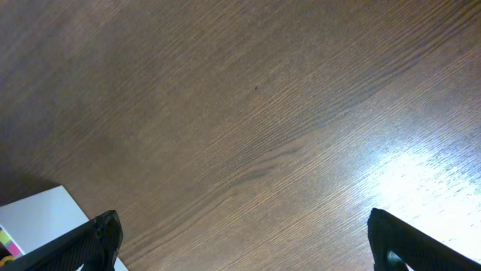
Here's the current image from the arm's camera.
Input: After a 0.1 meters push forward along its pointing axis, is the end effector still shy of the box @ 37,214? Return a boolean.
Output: True
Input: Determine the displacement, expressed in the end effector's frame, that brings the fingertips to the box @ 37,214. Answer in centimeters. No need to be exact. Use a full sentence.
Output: The fingertips will meet the box @ 37,214 after a gripper-frame move of 23 centimeters left, 13 centimeters down and 14 centimeters forward.
